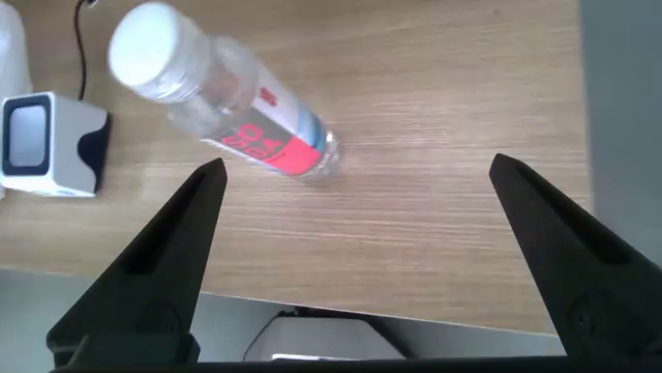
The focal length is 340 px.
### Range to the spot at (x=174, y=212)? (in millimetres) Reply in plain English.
The spot at (x=174, y=212) sits about 96 mm away.

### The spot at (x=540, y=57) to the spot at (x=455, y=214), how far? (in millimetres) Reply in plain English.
Roughly 145 mm in a straight line.

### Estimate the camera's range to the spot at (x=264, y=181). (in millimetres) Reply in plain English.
326 mm from the camera.

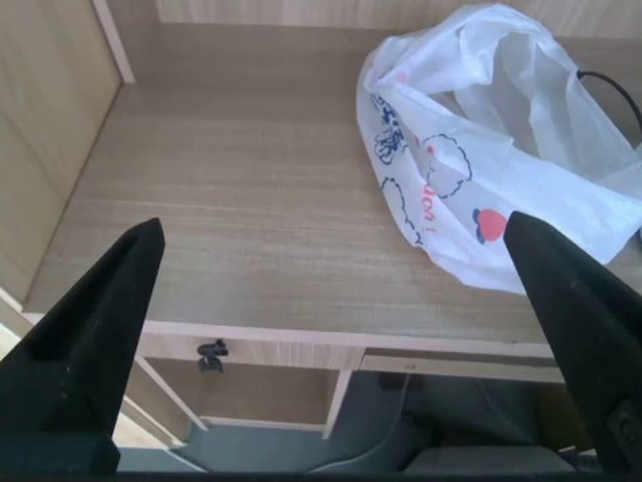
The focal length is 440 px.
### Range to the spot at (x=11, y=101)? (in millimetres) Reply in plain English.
The spot at (x=11, y=101) sits about 344 mm away.

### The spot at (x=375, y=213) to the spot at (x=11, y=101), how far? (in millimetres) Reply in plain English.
Roughly 331 mm in a straight line.

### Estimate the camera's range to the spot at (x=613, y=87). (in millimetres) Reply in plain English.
591 mm from the camera.

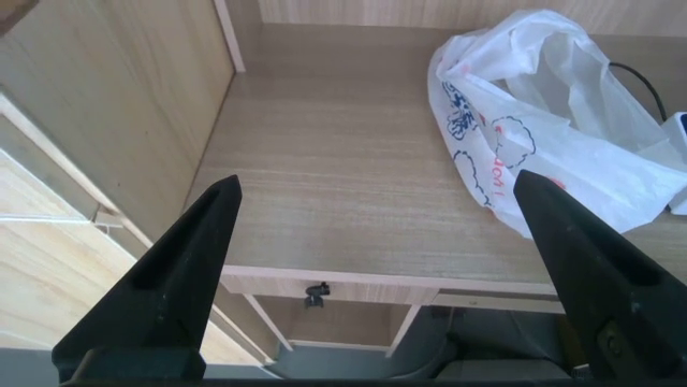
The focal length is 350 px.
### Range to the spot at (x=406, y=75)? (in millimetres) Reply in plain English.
The spot at (x=406, y=75) sits about 547 mm away.

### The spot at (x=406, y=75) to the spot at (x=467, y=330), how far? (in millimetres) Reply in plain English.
Roughly 749 mm in a straight line.

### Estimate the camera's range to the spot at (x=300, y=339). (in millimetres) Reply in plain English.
886 mm from the camera.

